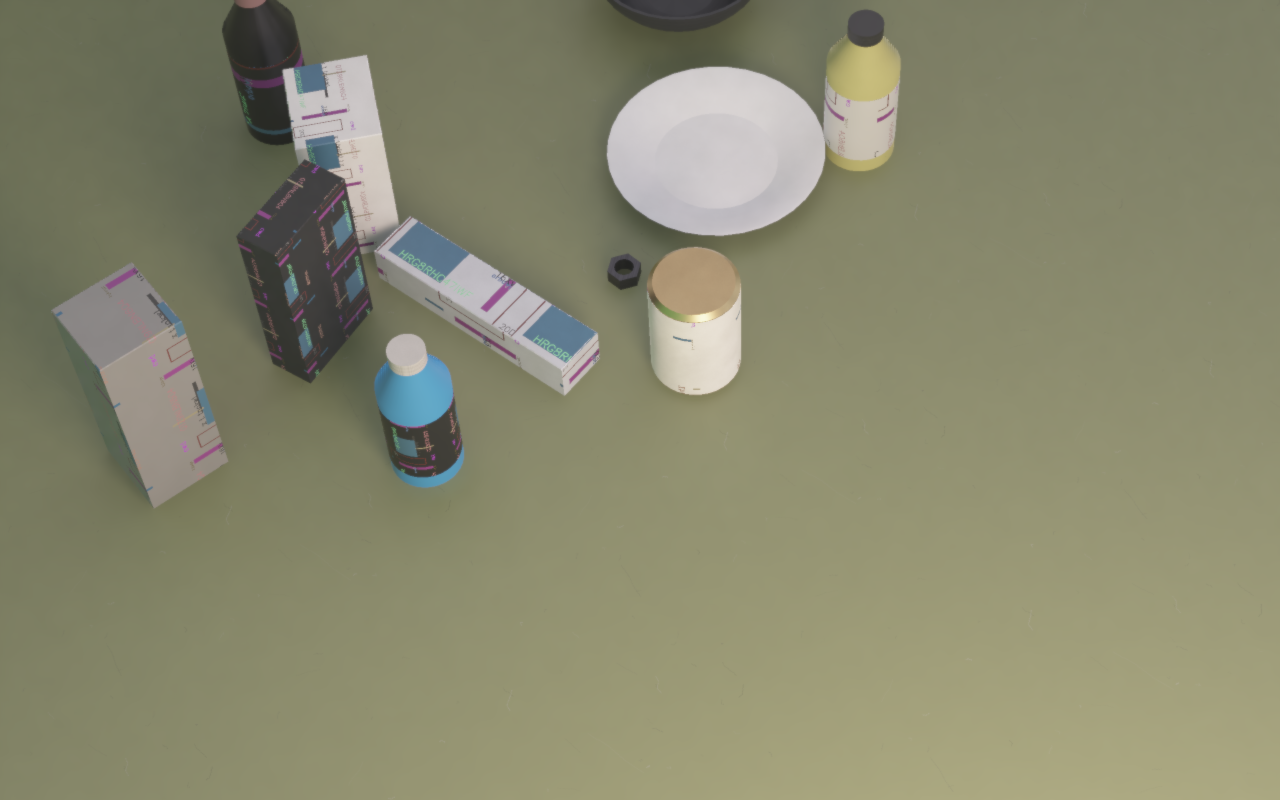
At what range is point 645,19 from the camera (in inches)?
83.41

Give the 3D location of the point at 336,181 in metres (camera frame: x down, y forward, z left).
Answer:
(-0.171, 1.860, 0.237)

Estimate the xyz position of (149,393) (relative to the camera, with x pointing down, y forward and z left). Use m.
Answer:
(-0.005, 1.798, 0.371)

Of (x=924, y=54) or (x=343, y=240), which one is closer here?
(x=343, y=240)

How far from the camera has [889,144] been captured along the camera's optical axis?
206.1 cm

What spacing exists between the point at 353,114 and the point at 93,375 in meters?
0.316

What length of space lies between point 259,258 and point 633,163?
0.381 metres

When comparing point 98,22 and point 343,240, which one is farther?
point 98,22

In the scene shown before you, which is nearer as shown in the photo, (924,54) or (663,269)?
(663,269)

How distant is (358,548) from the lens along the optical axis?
1.877m

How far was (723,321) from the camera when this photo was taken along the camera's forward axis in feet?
6.134

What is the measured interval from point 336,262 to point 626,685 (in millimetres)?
417

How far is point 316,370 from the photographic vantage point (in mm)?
1965

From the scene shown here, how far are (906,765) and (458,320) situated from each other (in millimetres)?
533

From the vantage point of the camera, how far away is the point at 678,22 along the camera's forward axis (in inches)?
83.17

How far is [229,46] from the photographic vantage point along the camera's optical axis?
201.9 cm

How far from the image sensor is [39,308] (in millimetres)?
2020
